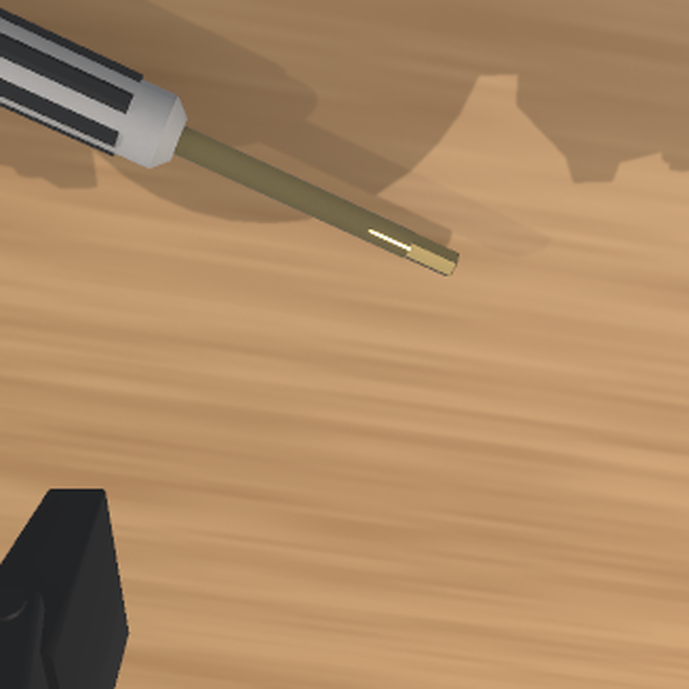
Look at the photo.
forward TCP travel left to the screwdriver at x=93, y=100: 9.0 centimetres
forward TCP travel left to the surface at x=679, y=525: 10.5 centimetres
the screwdriver at x=93, y=100 lateral displacement from the gripper axis: left 5.8 centimetres
